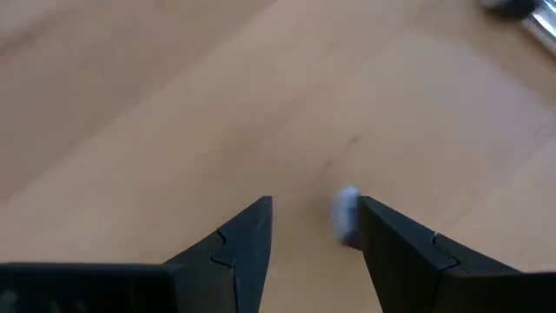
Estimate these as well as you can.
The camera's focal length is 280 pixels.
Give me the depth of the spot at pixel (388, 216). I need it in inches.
3.2 inches
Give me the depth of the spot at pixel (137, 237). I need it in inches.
4.6 inches
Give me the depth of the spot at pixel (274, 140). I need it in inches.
4.9 inches
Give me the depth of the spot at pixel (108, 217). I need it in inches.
4.5 inches
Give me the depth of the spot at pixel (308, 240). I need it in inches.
5.1 inches
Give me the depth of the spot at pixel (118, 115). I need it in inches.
4.5 inches
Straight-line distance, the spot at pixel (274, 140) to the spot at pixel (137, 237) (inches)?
2.8 inches
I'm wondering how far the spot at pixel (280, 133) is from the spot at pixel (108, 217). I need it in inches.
3.2 inches
